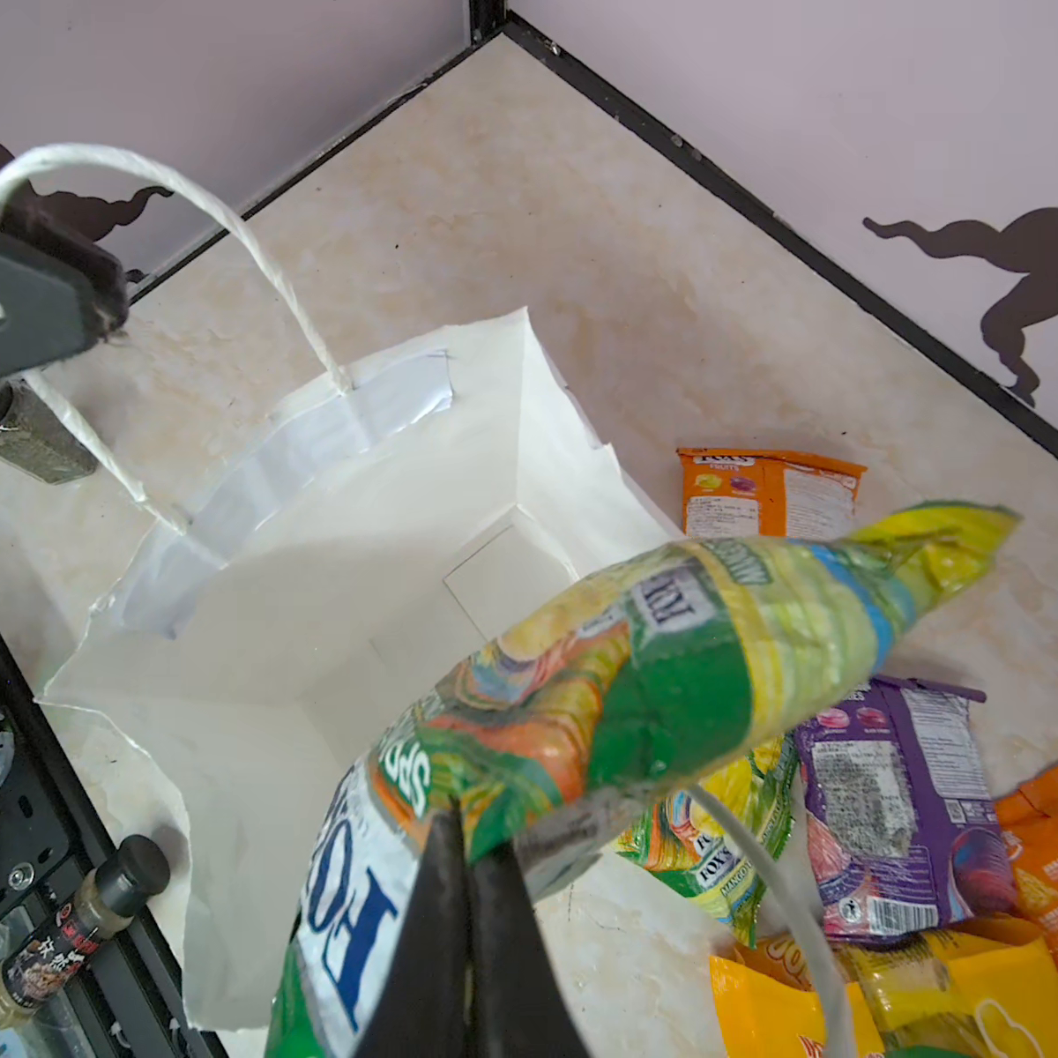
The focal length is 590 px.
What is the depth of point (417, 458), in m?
0.280
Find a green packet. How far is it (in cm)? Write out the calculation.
Pixel: (705, 641)
Opposite edges: (523, 621), (655, 803)
Size in pixels = √((655 − 523)² + (803 − 621)²) = 225 px
True size ≈ 3.6 cm
Distance = focal length × true size / size in pixels = 590 × 3.6 / 225 = 9.4 cm
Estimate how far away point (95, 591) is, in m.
0.474
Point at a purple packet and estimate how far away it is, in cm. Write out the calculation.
Pixel: (905, 835)
Opposite edges: (808, 821), (987, 792)
Size in pixels = √((987 − 808)² + (821 − 792)²) = 181 px
True size ≈ 11.1 cm
Distance = focal length × true size / size in pixels = 590 × 11.1 / 181 = 36.2 cm
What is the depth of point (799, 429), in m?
0.480
